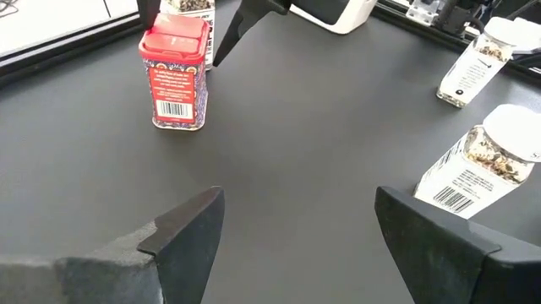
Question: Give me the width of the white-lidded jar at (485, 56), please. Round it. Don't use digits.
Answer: five centimetres

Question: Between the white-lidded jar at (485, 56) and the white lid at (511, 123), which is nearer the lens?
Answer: the white lid

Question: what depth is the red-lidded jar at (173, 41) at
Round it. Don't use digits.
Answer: twenty-one centimetres

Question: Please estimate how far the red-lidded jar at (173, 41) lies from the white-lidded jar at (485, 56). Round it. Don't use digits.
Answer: thirty-six centimetres

